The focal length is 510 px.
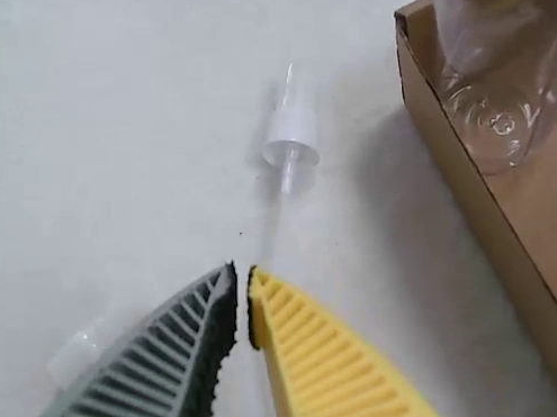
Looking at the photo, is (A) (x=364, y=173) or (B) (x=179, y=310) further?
(A) (x=364, y=173)

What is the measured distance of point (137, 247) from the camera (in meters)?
0.22

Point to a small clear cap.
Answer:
[75, 347]

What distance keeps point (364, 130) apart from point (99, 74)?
14.6 cm

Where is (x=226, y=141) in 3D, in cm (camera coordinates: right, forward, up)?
(-2.4, 23.2, 3.1)

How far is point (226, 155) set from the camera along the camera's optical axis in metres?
0.23

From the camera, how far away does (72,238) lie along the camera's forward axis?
0.755 ft

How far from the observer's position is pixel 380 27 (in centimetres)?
23.7

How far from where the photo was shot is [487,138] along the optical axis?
197 millimetres

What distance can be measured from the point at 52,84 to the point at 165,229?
0.386ft

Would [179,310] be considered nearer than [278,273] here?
Yes

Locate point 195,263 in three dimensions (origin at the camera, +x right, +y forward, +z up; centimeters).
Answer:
(-3.5, 21.1, -2.3)

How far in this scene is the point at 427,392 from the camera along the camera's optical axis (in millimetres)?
170

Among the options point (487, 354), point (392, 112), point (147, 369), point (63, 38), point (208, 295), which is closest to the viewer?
point (147, 369)

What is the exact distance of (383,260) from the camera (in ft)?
0.63

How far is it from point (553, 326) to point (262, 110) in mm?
147

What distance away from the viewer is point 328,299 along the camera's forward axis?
19.1 centimetres

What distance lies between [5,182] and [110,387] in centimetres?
20.0
